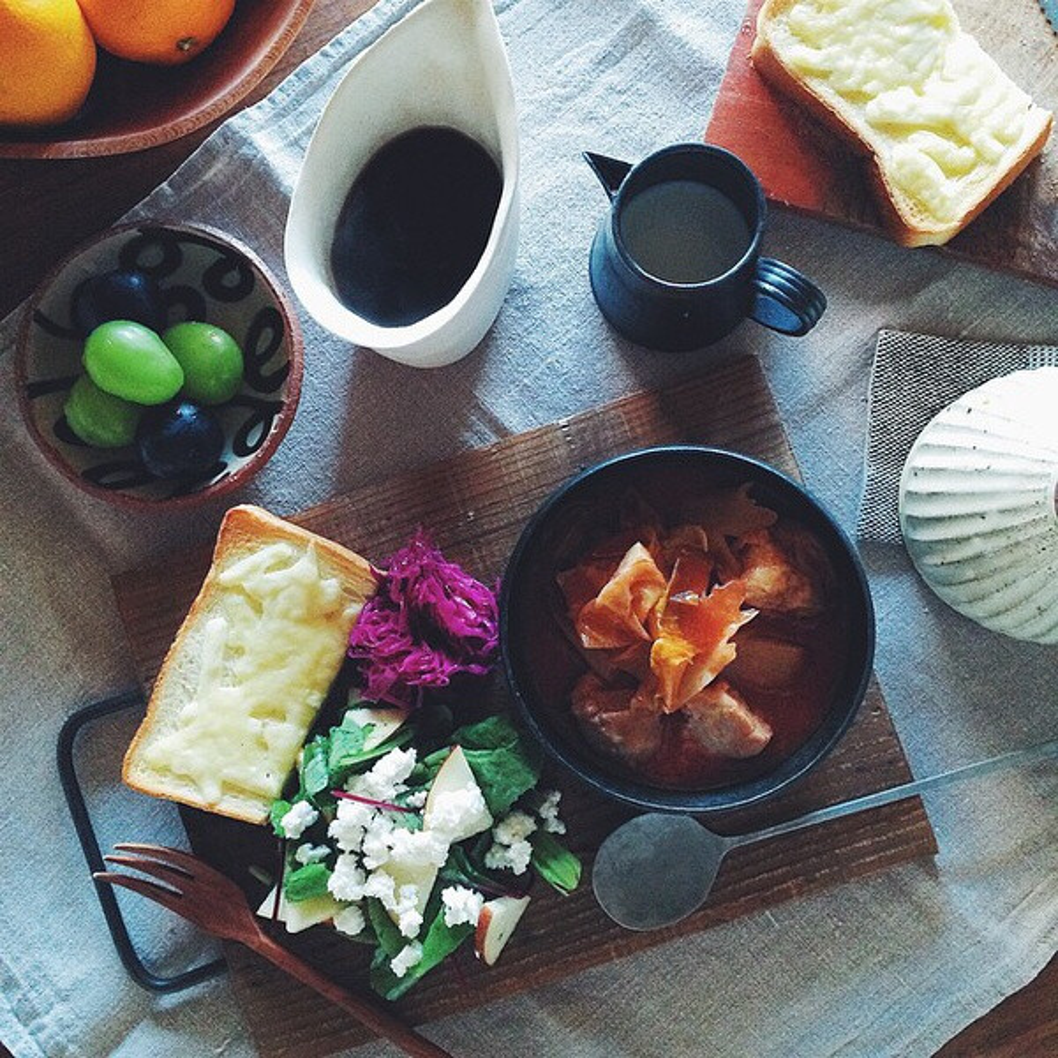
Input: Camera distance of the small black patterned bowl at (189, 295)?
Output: 0.778 m
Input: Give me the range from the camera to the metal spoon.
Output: 0.754 m
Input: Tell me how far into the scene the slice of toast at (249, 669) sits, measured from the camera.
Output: 0.741 m
